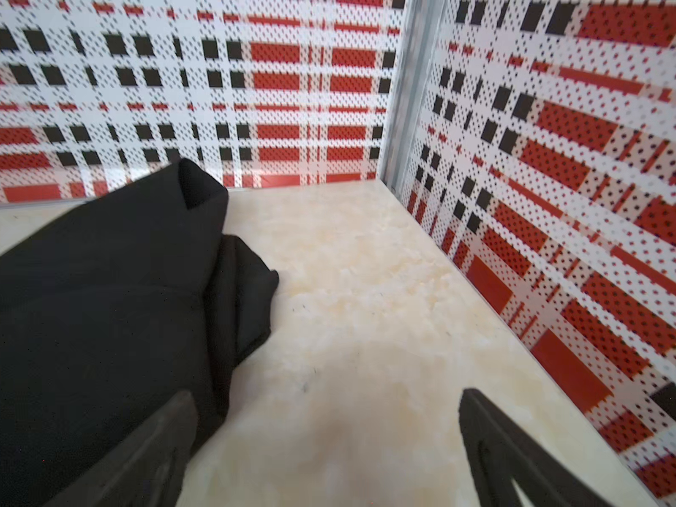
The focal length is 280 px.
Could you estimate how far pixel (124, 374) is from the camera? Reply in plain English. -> About 0.144m.
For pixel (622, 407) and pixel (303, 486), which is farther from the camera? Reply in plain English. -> Farther: pixel (622, 407)
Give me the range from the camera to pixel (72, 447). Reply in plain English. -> Around 0.120m.
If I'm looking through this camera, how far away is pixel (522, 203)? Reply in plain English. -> Approximately 0.313m.
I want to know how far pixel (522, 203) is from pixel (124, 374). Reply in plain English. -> About 0.370m apart.
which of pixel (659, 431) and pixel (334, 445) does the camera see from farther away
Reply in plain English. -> pixel (659, 431)
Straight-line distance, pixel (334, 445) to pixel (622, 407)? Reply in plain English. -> About 0.252m.
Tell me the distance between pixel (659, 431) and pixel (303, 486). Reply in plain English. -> Around 0.278m.
